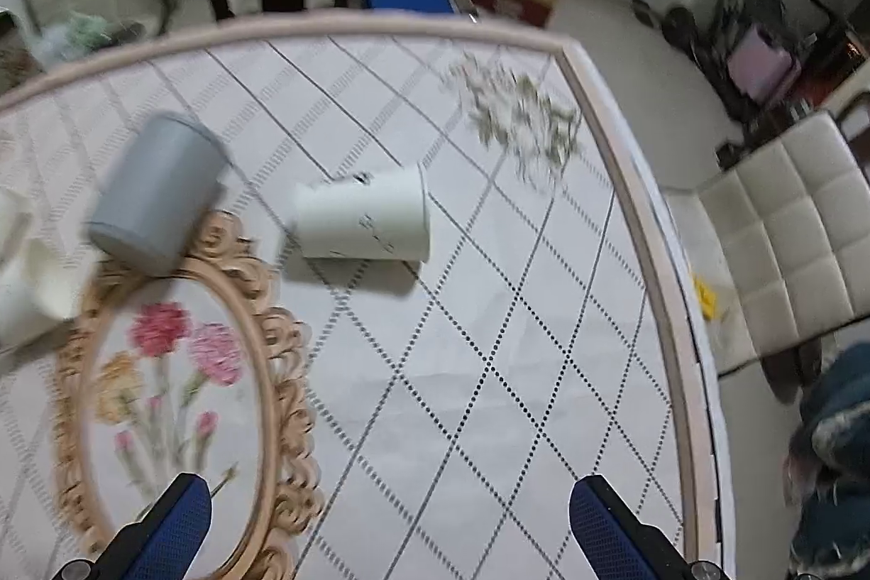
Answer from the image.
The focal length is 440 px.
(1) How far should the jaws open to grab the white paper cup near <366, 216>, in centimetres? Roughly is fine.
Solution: Approximately 6 centimetres.
